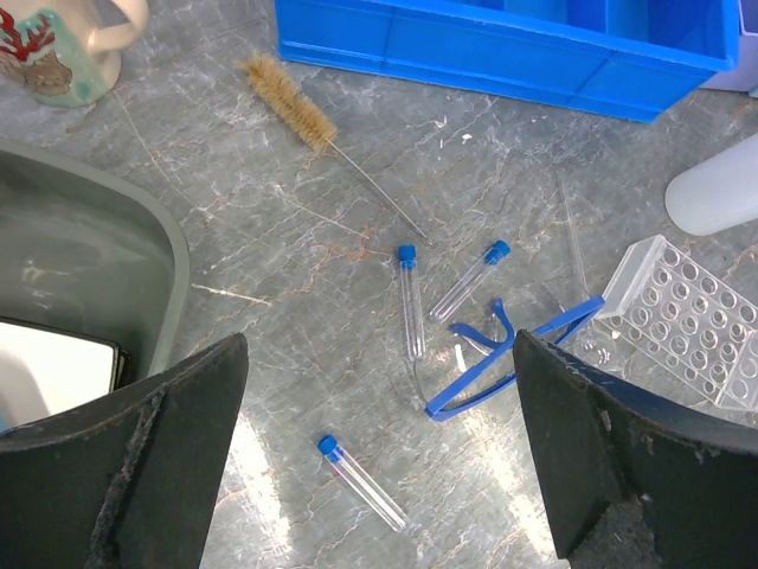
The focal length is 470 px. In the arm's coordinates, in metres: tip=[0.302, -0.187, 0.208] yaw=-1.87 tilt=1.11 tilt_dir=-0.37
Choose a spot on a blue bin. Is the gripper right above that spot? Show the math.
Blue bin: pixel (617, 58)
Where the gripper would land: (347, 370)
Offset right in the picture ≈ 0.192 m
Offset up in the picture ≈ 0.222 m
Picture right, in the arm's axes = (cos(yaw), sin(yaw)) = (cos(-1.87), sin(-1.87)) = (-0.295, -0.956)
Picture up, in the arm's axes = (-sin(yaw), cos(yaw)) = (0.956, -0.295)
Move = offset right × picture right + offset up × picture up = 0.192 × (-0.295, -0.956) + 0.222 × (0.956, -0.295) = (0.156, -0.249) m
Target = tip + move = (0.302, -0.187) + (0.156, -0.249) = (0.458, -0.436) m
Length of the move = √(0.156² + (-0.249)²) = 0.294 m
Lined up (within 0.02 m)? 0.294 ≥ 0.02, so no
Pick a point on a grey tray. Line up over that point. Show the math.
Grey tray: pixel (96, 255)
Where the gripper would land: (347, 370)
Offset right in the picture ≈ -0.180 m
Offset up in the picture ≈ 0.081 m
Picture right, in the arm's axes = (cos(yaw), sin(yaw)) = (cos(-1.87), sin(-1.87)) = (-0.295, -0.956)
Picture up, in the arm's axes = (-sin(yaw), cos(yaw)) = (0.956, -0.295)
Move = offset right × picture right + offset up × picture up = -0.180 × (-0.295, -0.956) + 0.081 × (0.956, -0.295) = (0.131, 0.148) m
Target = tip + move = (0.302, -0.187) + (0.131, 0.148) = (0.433, -0.039) m
Length of the move = √(0.131² + 0.148²) = 0.198 m
Lined up to begin with (within 0.02 m)? 0.198 ≥ 0.02, so no
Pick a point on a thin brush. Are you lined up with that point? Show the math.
Thin brush: pixel (269, 80)
Where the gripper would land: (347, 370)
Offset right in the picture ≈ -0.063 m
Offset up in the picture ≈ 0.216 m
Picture right, in the arm's axes = (cos(yaw), sin(yaw)) = (cos(-1.87), sin(-1.87)) = (-0.295, -0.956)
Picture up, in the arm's axes = (-sin(yaw), cos(yaw)) = (0.956, -0.295)
Move = offset right × picture right + offset up × picture up = -0.063 × (-0.295, -0.956) + 0.216 × (0.956, -0.295) = (0.225, -0.003) m
Target = tip + move = (0.302, -0.187) + (0.225, -0.003) = (0.527, -0.190) m
Length of the move = √(0.225² + (-0.003)²) = 0.225 m
Lined up (within 0.02 m)? 0.225 ≥ 0.02, so no
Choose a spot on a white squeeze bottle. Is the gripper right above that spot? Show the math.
White squeeze bottle: pixel (712, 198)
Where the gripper would land: (347, 370)
Offset right in the picture ≈ 0.280 m
Offset up in the picture ≈ 0.129 m
Picture right, in the arm's axes = (cos(yaw), sin(yaw)) = (cos(-1.87), sin(-1.87)) = (-0.295, -0.956)
Picture up, in the arm's axes = (-sin(yaw), cos(yaw)) = (0.956, -0.295)
Move = offset right × picture right + offset up × picture up = 0.280 × (-0.295, -0.956) + 0.129 × (0.956, -0.295) = (0.041, -0.306) m
Target = tip + move = (0.302, -0.187) + (0.041, -0.306) = (0.343, -0.493) m
Length of the move = √(0.041² + (-0.306)²) = 0.309 m
Lined up (within 0.02 m)? 0.309 ≥ 0.02, so no
